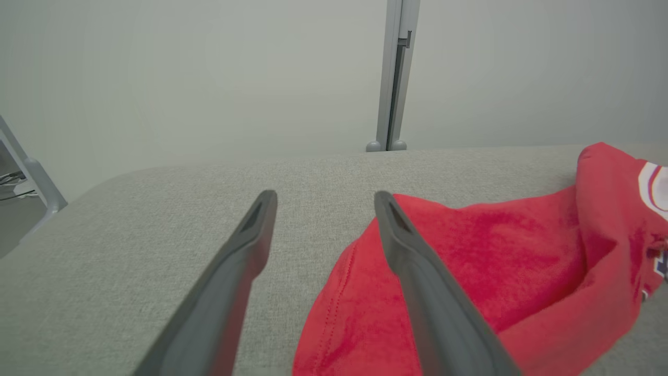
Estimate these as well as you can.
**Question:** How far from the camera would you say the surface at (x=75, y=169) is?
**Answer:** approx. 746 millimetres

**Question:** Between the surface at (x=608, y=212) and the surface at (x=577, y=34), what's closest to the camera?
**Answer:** the surface at (x=608, y=212)

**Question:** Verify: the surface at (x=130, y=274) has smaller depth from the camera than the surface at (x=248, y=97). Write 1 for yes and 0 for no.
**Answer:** 1

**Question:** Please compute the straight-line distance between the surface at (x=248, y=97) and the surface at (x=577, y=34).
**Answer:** approx. 787 millimetres

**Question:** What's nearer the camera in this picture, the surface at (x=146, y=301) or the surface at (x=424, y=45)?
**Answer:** the surface at (x=146, y=301)

